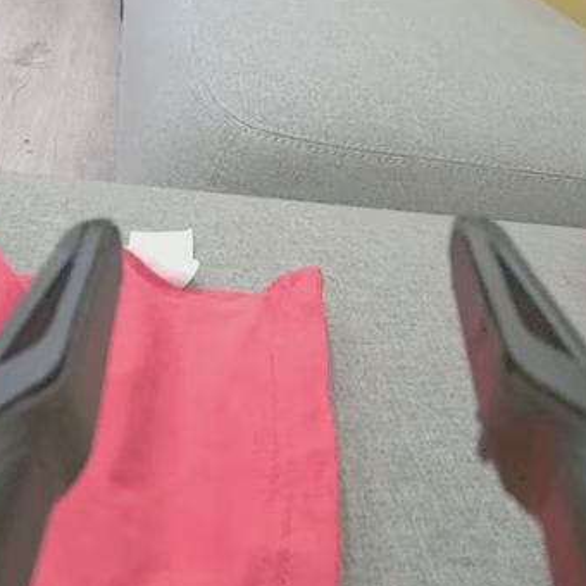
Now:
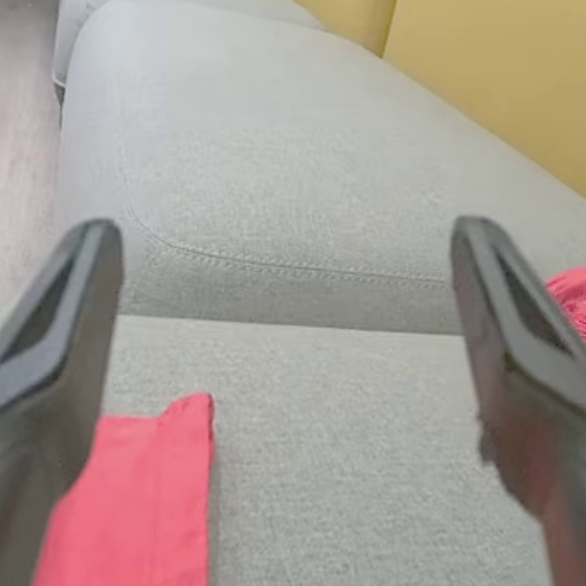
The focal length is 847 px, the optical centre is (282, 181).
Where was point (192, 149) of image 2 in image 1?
[269, 28]
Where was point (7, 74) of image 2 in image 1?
out of view
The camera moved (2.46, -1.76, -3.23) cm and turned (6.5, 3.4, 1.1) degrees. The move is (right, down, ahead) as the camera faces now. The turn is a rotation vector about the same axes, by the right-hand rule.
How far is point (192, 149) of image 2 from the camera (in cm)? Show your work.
In image 1: (269, 28)
Lens distortion: small
With the camera's turn undone = (269, 28) rotated by (-6.5, -3.4, -1.1) degrees = (217, 126)
Shift in x = 217 − 192 = 25 px
Pixels from centre = 217 − 282 = -65 px
Depth = (focal length × move right − pixels from centre × move ahead) / shift = (847 × 2.46 − (-65) × (-3.23)) / 25 = (2083.62 − 209.95) / 25 = 1873.67 / 25 = 74.9 cm
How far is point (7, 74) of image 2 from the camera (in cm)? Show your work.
In image 1: out of view, so can't triangulate
Depth ≈ 209.7 cm
